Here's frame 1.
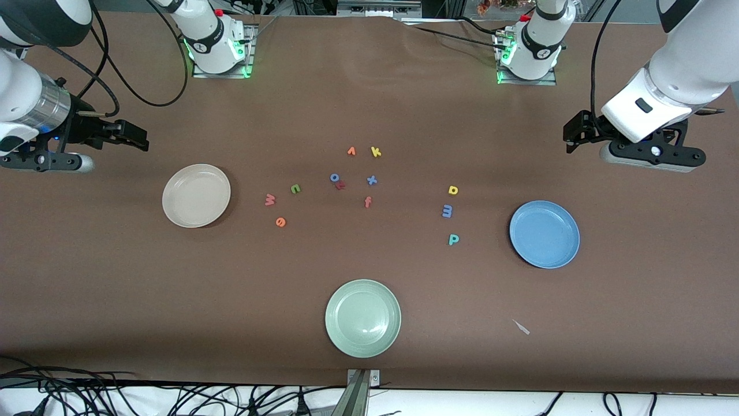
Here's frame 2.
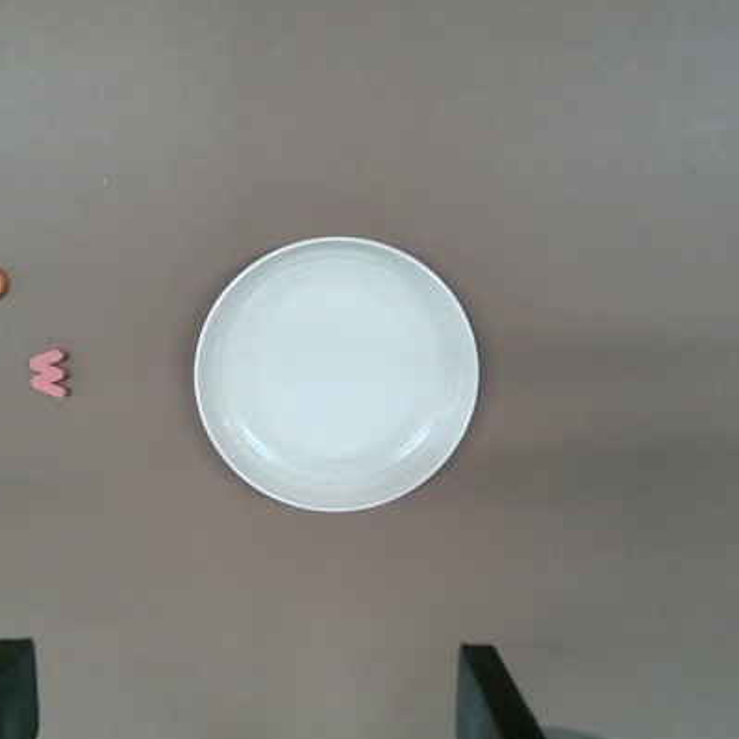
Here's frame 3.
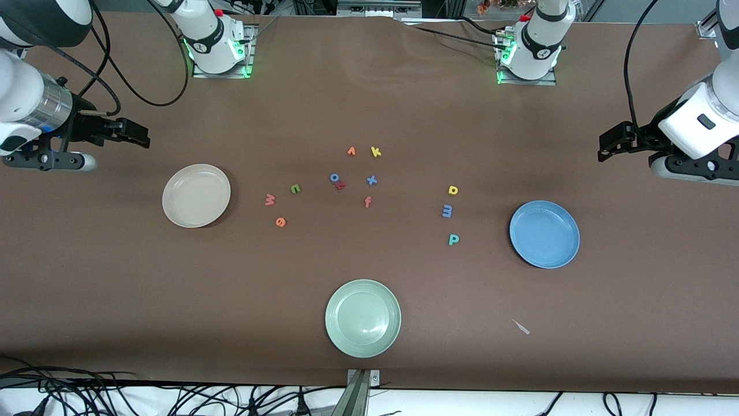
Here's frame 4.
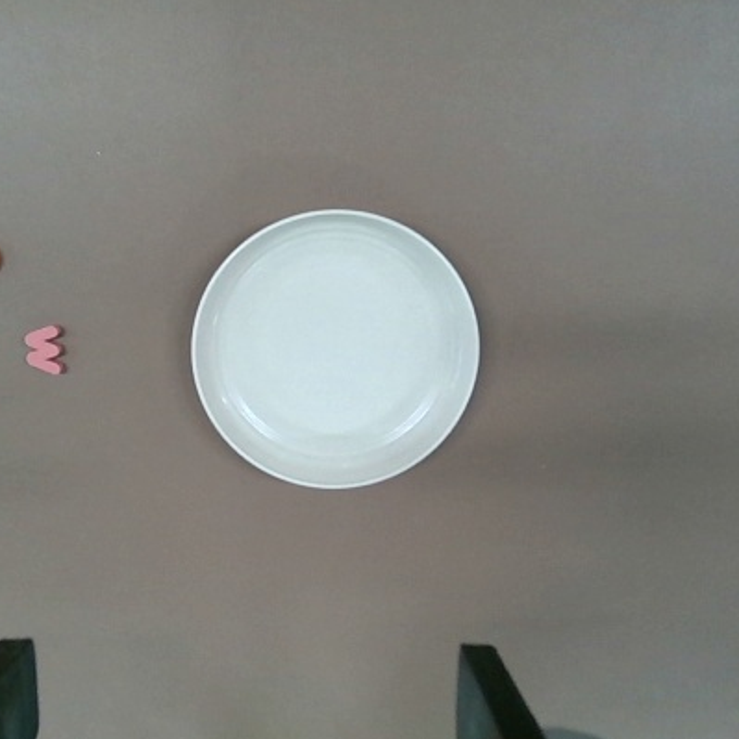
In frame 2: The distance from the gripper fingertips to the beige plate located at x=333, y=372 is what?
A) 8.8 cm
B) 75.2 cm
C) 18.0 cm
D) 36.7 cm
D

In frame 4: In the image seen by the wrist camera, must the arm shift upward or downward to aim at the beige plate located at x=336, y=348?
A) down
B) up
B

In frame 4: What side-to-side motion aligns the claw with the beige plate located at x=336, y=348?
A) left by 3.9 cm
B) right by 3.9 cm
B

